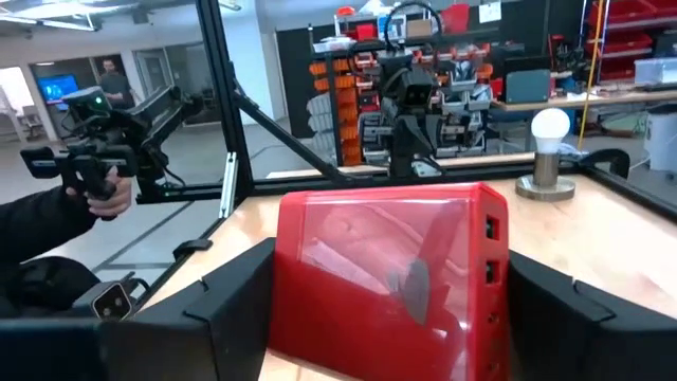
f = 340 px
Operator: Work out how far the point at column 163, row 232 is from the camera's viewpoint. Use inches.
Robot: 112.0 in
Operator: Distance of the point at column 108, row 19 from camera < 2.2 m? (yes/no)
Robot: No
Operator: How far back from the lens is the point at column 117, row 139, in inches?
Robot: 26.6 in
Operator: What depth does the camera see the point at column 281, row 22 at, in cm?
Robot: 459.1 cm
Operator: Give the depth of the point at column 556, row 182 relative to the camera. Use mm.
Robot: 624 mm
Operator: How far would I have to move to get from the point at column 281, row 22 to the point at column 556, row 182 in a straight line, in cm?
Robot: 471.8 cm
